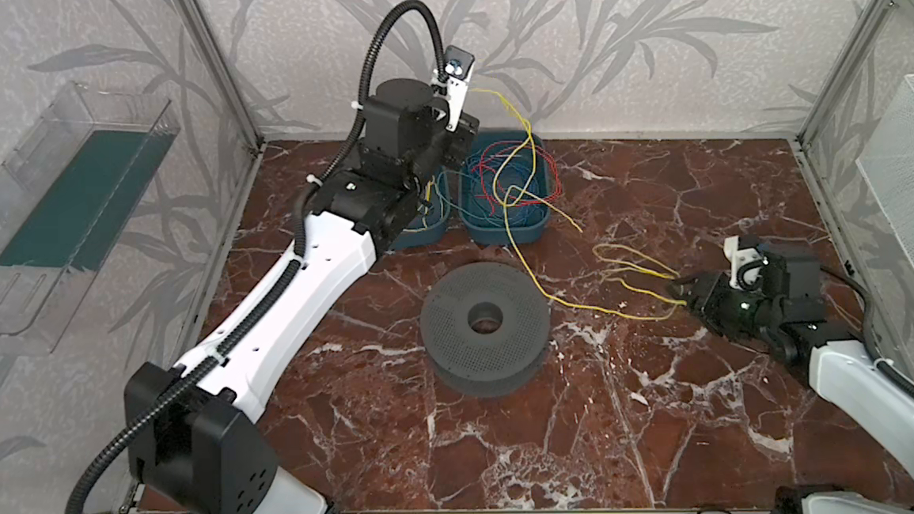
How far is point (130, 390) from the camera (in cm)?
42.4
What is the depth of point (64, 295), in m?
0.616
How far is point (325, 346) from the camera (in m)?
0.936
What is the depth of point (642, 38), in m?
1.105
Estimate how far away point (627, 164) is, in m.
1.204
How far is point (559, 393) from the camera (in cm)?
89.1
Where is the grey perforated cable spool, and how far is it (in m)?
(485, 325), 0.959 m
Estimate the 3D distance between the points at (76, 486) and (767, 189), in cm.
113.2
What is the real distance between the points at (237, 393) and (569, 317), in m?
0.627
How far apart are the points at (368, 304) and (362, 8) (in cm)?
52.4
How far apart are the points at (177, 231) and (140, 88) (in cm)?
25.2
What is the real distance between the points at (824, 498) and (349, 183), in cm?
60.9
